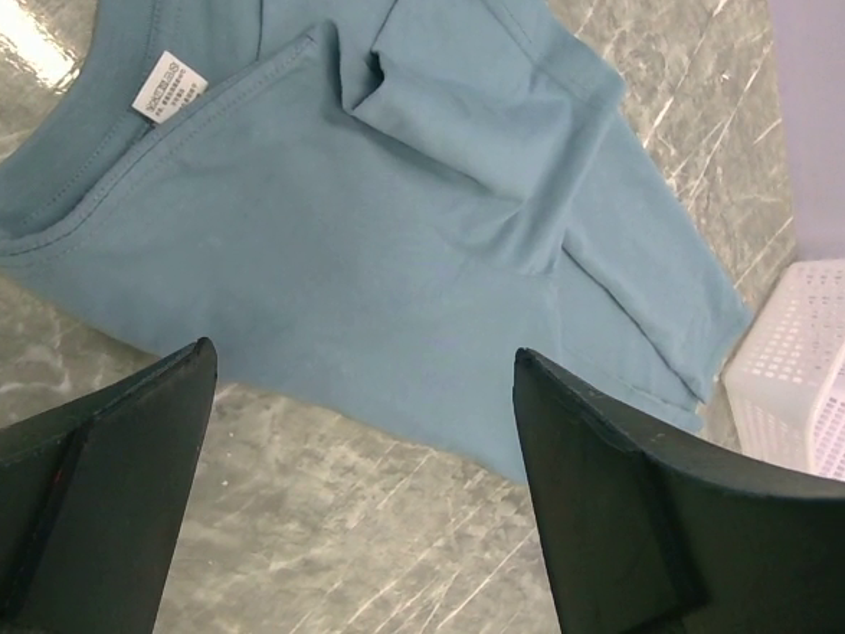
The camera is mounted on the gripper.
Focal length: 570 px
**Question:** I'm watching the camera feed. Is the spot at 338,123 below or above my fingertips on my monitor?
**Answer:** above

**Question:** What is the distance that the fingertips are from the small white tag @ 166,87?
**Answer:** 5.5 in

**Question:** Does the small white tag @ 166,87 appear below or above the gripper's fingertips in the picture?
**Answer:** above

